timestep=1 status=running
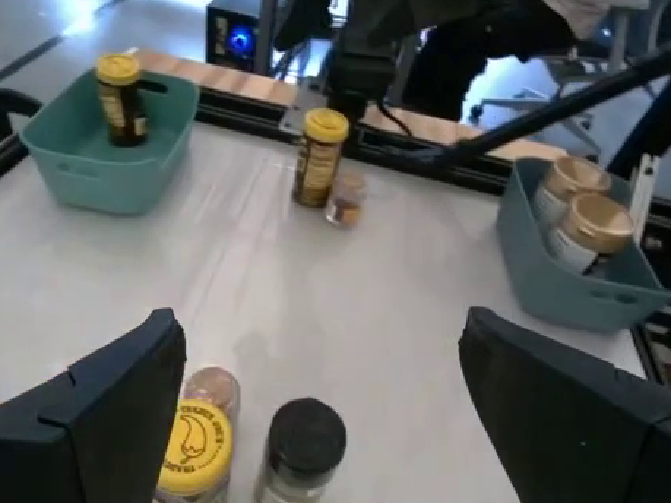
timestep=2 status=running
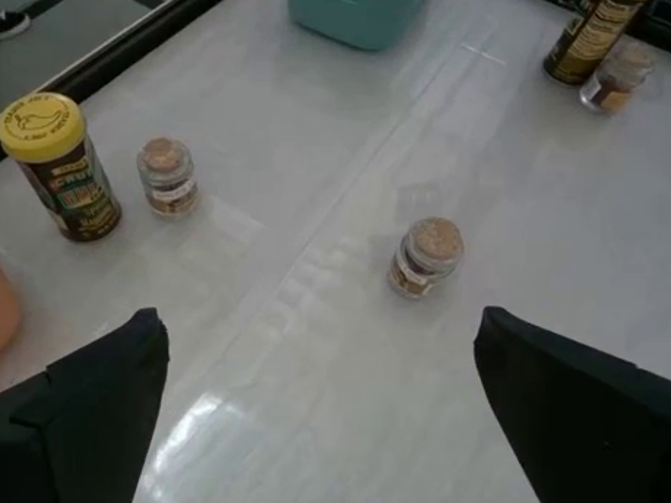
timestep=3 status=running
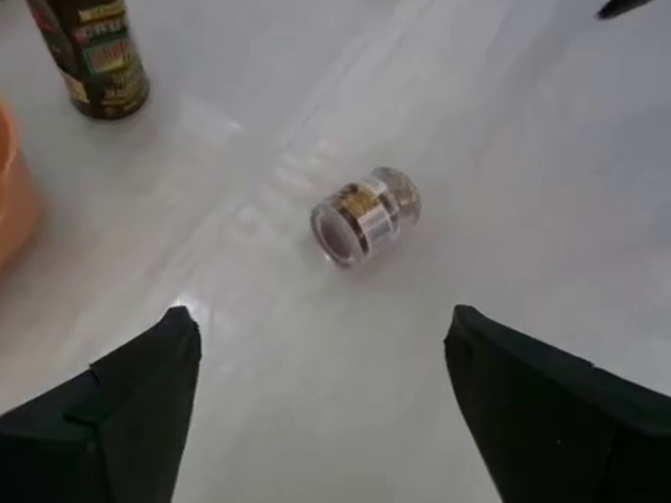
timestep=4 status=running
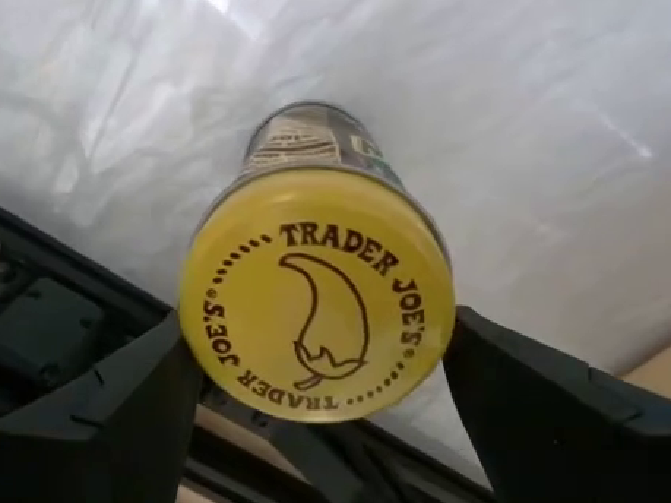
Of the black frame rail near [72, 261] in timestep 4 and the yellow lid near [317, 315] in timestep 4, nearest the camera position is the yellow lid.
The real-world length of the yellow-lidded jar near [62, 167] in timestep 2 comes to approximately 11 centimeters.
